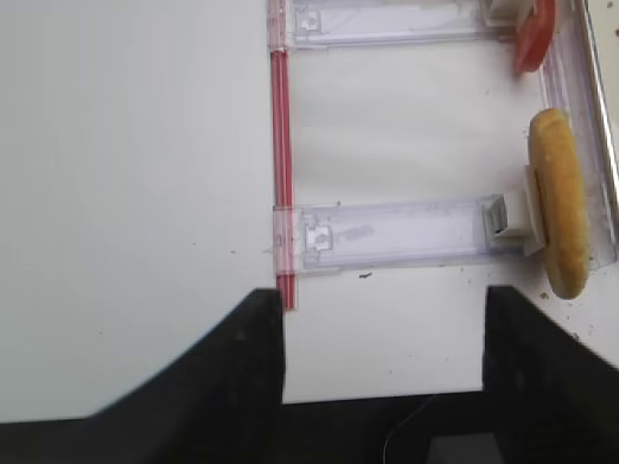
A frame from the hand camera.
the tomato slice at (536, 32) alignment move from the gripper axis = Right: 8.5 cm, up: 3.7 cm.
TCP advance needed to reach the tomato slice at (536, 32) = 22.1 cm.
